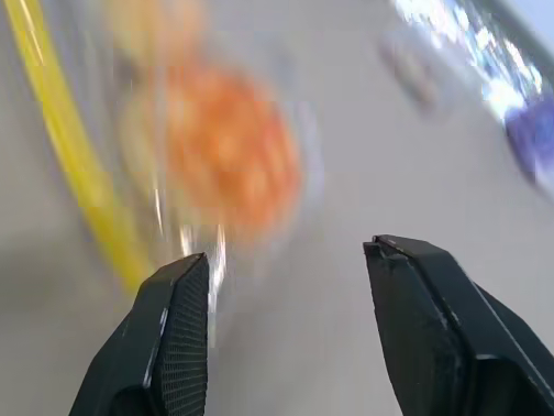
Prompt: Say which is nearer to the lens: the point at (535, 148) or the point at (191, 292).
A. the point at (191, 292) B. the point at (535, 148)
Response: A

Prompt: the depth at the point at (551, 170)?
A. 49.4 centimetres B. 29.2 centimetres
Response: A

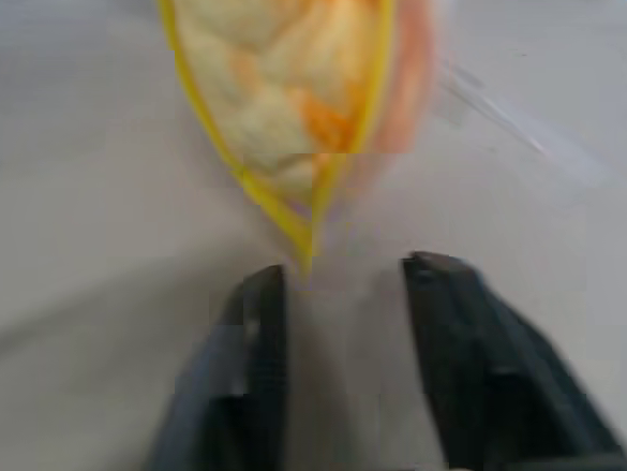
Prompt: Say which is nearer to the lens: the point at (403, 255) or the point at (421, 262).
A. the point at (403, 255) B. the point at (421, 262)
Response: B

Prompt: the depth at the point at (416, 299)?
A. 8.9 centimetres B. 17.4 centimetres
Response: A

